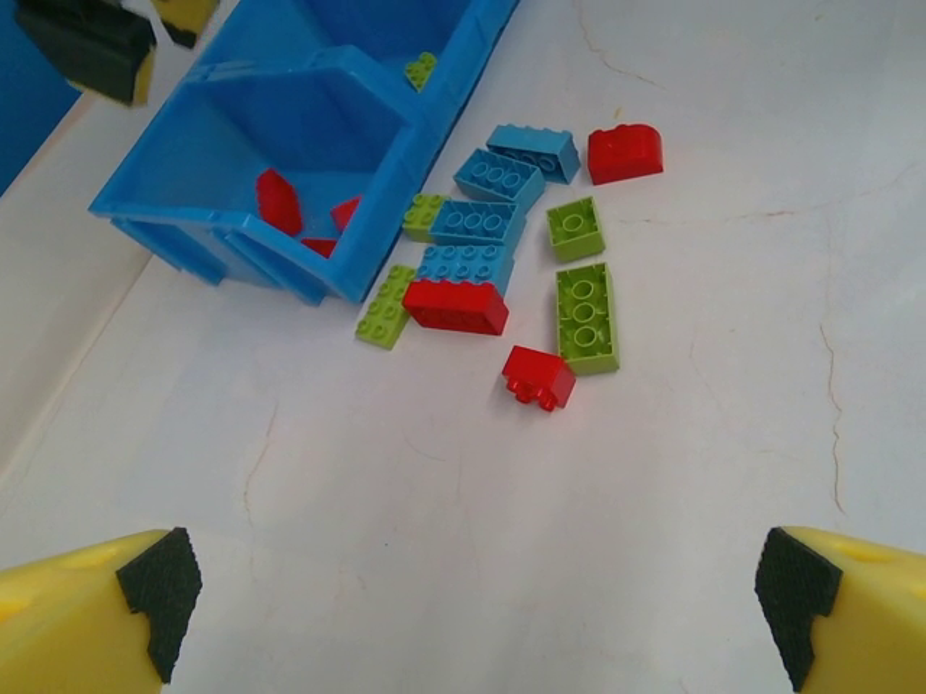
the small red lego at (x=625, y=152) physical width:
4.8 cm
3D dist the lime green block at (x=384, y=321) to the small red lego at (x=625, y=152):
20.2 cm
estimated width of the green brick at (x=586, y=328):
3.2 cm
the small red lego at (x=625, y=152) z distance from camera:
37.6 cm
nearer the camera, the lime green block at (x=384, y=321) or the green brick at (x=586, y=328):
the green brick
